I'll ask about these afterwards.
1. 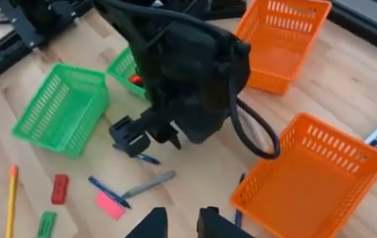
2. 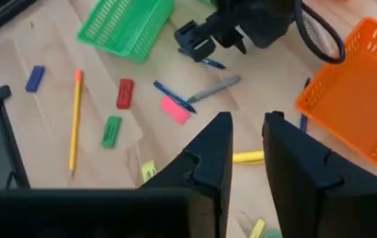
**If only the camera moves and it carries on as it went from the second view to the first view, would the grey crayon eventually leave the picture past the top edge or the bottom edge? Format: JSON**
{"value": "the bottom edge"}

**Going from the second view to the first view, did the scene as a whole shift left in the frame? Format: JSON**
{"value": "yes"}

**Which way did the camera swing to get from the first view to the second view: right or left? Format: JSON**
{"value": "left"}

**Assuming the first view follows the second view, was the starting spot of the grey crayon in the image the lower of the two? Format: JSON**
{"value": "no"}

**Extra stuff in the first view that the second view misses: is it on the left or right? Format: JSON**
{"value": "right"}

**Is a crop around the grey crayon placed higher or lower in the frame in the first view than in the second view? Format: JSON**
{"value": "lower"}

